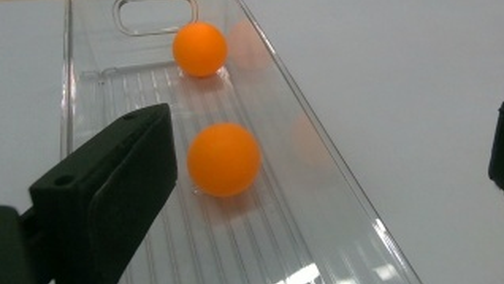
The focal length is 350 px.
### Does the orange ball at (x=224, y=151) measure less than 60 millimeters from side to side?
Yes

